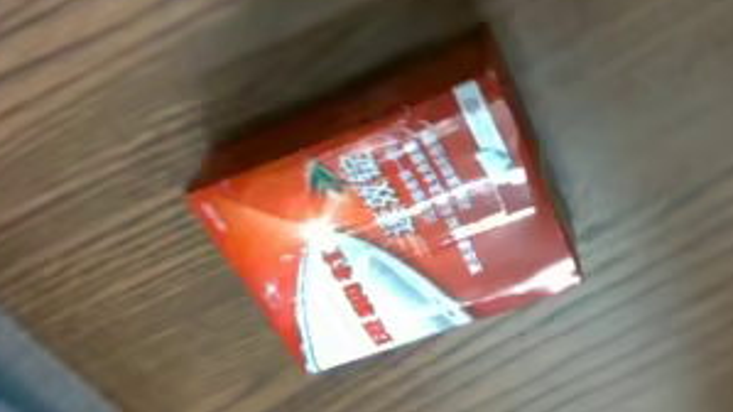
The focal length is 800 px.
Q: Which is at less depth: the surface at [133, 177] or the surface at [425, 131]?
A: The surface at [425, 131].
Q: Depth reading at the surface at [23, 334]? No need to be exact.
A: 11in.
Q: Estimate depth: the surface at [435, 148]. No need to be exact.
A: 8in.
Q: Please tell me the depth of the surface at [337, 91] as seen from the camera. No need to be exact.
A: 9in.
